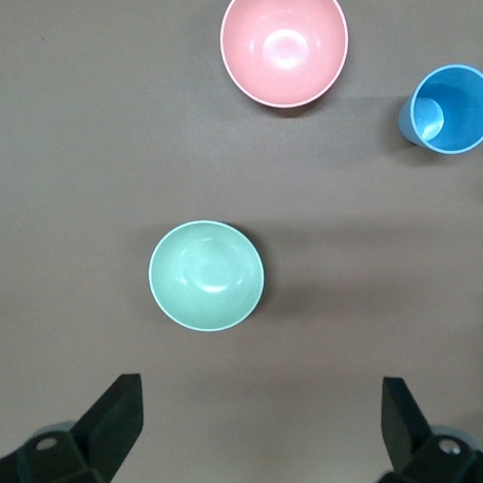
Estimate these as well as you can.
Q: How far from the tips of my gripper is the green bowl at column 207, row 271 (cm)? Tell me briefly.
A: 38 centimeters in a straight line.
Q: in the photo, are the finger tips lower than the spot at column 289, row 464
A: No.
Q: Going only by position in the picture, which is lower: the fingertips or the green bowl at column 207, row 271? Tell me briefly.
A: The fingertips are lower in the picture.
